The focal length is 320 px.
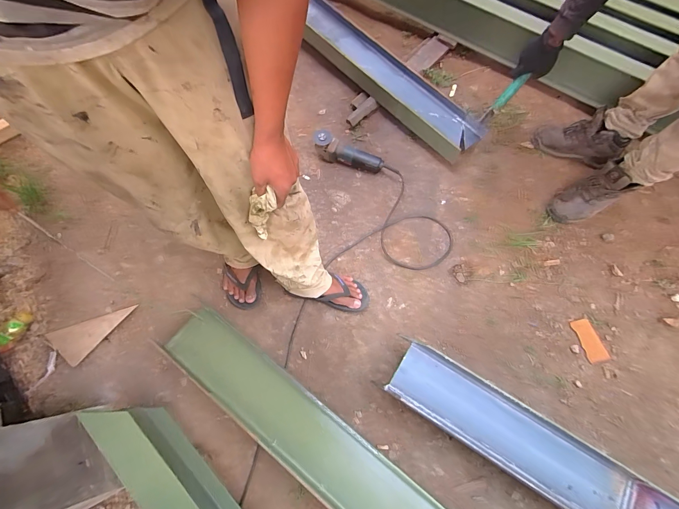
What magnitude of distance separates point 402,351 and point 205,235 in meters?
0.629

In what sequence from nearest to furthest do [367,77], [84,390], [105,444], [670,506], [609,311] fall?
[105,444], [670,506], [84,390], [609,311], [367,77]

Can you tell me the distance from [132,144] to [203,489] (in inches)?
29.57

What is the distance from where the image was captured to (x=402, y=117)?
1.227 metres

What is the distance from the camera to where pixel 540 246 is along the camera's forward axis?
107.1cm

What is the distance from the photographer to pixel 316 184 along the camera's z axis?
1.160m

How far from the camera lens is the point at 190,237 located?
2.342ft

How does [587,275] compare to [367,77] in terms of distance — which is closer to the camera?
[587,275]

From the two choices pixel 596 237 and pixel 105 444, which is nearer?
pixel 105 444

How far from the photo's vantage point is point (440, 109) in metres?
1.187

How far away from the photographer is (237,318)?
1.002m

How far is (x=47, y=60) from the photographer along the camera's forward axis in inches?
13.90

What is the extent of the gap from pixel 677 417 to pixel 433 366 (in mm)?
763

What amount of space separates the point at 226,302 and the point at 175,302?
0.150 m

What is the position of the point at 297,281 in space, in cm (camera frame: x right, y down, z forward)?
(-11.3, 7.2, 86.5)

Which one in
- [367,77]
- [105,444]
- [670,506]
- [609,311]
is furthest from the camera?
[367,77]

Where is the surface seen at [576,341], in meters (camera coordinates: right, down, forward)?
(0.720, 0.266, 0.975)

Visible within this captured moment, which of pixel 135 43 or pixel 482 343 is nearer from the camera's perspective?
pixel 135 43

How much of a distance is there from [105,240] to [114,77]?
0.919 metres

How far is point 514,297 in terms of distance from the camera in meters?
1.019

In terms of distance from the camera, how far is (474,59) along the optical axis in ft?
4.538

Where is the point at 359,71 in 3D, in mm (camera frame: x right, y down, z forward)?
(83, -755, 1322)

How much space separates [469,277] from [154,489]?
0.966 m
